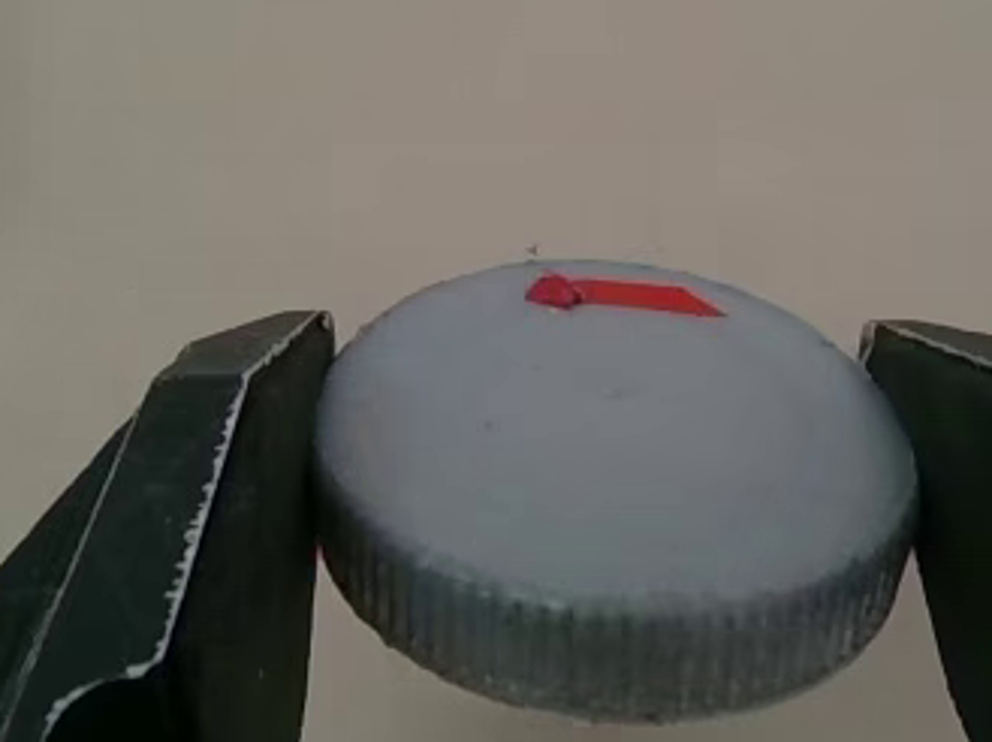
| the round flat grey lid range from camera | 8 centimetres |
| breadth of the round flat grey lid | 4 centimetres |
